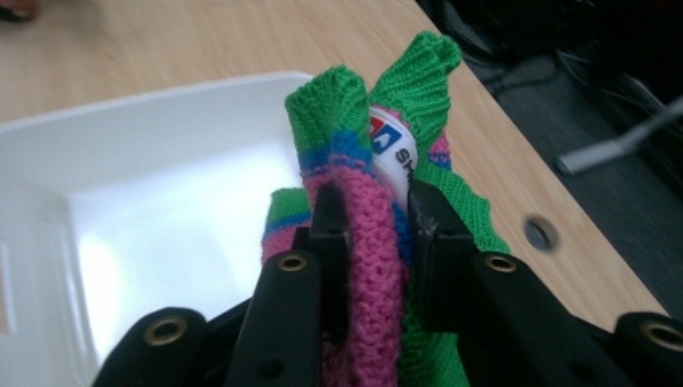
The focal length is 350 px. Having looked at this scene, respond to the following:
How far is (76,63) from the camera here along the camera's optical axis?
0.395 meters

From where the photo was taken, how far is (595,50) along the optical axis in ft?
5.327

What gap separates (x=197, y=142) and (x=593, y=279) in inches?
18.53

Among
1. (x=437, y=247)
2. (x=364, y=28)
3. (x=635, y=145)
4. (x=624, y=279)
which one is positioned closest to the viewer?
(x=437, y=247)

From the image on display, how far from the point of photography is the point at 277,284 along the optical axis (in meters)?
0.064

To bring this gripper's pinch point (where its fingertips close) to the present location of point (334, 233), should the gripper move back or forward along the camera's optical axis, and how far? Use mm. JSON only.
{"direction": "back", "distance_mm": 33}

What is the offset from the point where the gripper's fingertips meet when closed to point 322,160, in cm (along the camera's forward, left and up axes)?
(0.4, 1.5, 1.7)

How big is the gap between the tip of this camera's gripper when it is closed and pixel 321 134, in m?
0.031

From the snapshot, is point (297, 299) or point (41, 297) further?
point (41, 297)

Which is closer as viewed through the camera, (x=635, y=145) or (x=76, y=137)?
(x=76, y=137)

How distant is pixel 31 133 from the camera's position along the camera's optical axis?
256mm

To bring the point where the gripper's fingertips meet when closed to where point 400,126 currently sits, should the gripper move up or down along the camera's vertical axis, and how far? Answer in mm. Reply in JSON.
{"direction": "up", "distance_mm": 27}

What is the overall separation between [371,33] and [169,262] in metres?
0.427

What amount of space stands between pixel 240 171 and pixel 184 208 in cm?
6.8

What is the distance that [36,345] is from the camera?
0.253 meters

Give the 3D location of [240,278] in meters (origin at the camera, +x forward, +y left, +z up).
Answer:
(0.324, 0.093, -0.079)

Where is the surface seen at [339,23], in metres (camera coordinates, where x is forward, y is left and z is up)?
(0.528, 0.003, 0.257)

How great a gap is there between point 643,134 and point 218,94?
182.3cm

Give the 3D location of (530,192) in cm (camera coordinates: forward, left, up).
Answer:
(45.3, -24.7, 0.1)

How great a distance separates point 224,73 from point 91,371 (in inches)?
13.21

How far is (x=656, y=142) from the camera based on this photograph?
155.8 centimetres

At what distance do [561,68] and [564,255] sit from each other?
1769 mm

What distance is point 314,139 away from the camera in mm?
121

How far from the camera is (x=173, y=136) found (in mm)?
325

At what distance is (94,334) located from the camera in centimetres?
27.9

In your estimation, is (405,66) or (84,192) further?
(84,192)

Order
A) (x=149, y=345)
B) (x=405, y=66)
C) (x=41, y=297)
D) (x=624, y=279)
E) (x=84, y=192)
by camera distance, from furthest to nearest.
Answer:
(x=624, y=279) > (x=84, y=192) > (x=41, y=297) > (x=405, y=66) > (x=149, y=345)
